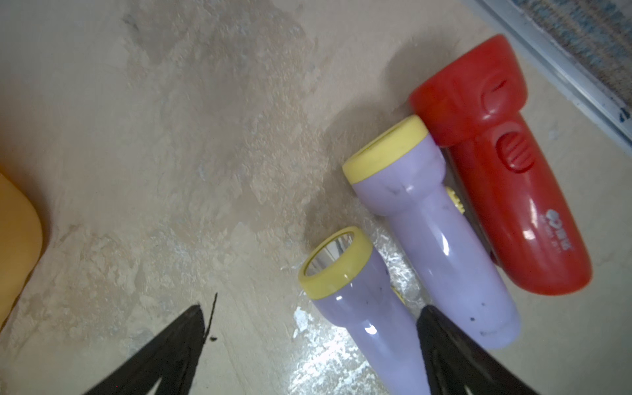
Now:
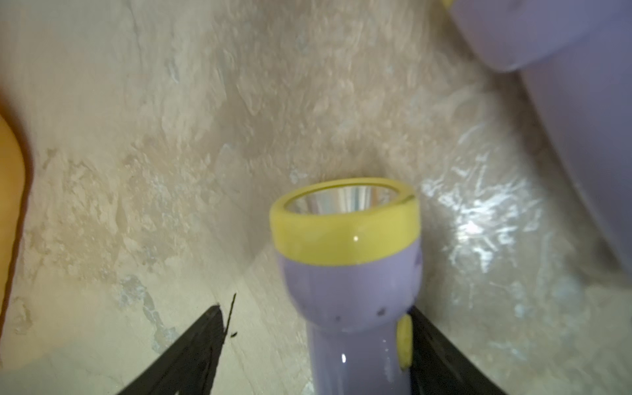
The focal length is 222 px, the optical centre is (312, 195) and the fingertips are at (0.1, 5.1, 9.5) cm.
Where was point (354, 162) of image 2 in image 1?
[327, 232]
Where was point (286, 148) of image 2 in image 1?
[283, 225]
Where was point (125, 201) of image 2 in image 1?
[147, 265]
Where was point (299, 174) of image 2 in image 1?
[292, 241]
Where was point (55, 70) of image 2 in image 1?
[92, 165]
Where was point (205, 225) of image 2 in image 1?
[219, 280]
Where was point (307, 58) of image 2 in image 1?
[297, 173]
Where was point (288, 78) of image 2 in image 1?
[285, 183]
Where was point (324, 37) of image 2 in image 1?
[307, 162]
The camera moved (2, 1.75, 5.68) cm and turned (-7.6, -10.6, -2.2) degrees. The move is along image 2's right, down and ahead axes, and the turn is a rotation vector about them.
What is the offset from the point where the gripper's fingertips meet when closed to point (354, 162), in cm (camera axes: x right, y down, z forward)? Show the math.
Match in image 1: (327, 232)
Lens distortion: small, but non-square pixels can throw off triangulation
Depth by eye ≈ 9.2 cm
Right of the camera = (x - centre x) × depth / focal length = (354 - 312) × 9.2 / 222 = 1.7 cm
Down from the camera = (y - centre y) × depth / focal length = (162 - 195) × 9.2 / 222 = -1.4 cm
Offset = (right, down, depth) - fingertips = (1.7, -1.4, 9.2) - (0.1, 5.1, 9.5) = (1.6, -6.5, -0.3) cm
Would the fingertips close on that exact spot? no
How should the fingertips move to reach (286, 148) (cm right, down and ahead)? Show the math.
Match in image 1: (283, 225)
Lens distortion: small, but non-square pixels can throw off triangulation
Depth by eye ≈ 9.8 cm
Right of the camera ≈ -1.1 cm
Down from the camera ≈ -1.9 cm
Offset = (right, down, depth) - fingertips = (-1.1, -1.9, 9.8) - (0.1, 5.1, 9.5) = (-1.2, -7.0, 0.3) cm
Would the fingertips close on that exact spot? no
